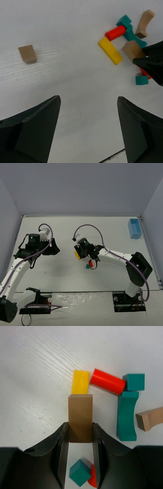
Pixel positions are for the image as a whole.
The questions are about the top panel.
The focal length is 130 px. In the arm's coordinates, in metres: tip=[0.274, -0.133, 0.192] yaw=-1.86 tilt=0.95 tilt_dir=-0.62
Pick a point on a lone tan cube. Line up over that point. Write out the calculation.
Lone tan cube: at (27, 54)
Going straight down, the gripper lands at: (60, 90)
Error right in the image: about -0.067 m
Error up in the image: about 0.069 m
Image right, in the arm's axes = (cos(yaw), sin(yaw)) = (cos(-1.86), sin(-1.86)) = (-0.285, -0.958)
Image up, in the arm's axes = (-sin(yaw), cos(yaw)) = (0.958, -0.285)
Move = error right * image right + error up * image up = -0.067 * (-0.285, -0.958) + 0.069 * (0.958, -0.285) = (0.085, 0.045) m
Target = tip + move = (0.274, -0.133) + (0.085, 0.045) = (0.359, -0.088) m
Length of the move = sqrt(0.085^2 + 0.045^2) = 0.096 m
Lined up before the move (within 0.02 m)? 0.096 >= 0.02, so no
